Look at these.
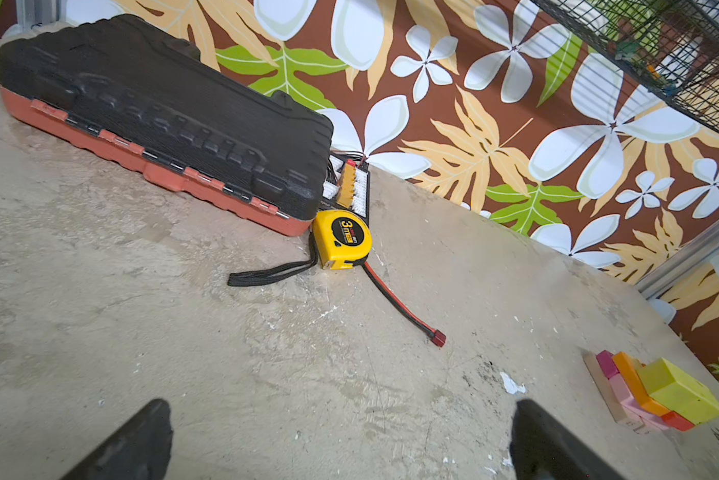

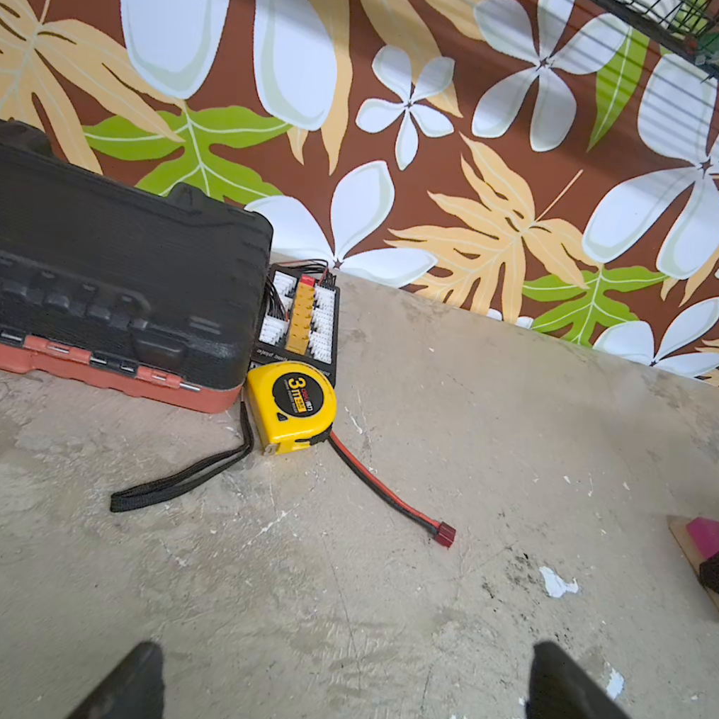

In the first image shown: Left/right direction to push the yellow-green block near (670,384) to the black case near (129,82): left.
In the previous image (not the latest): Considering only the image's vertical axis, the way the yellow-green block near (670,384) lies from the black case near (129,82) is down.
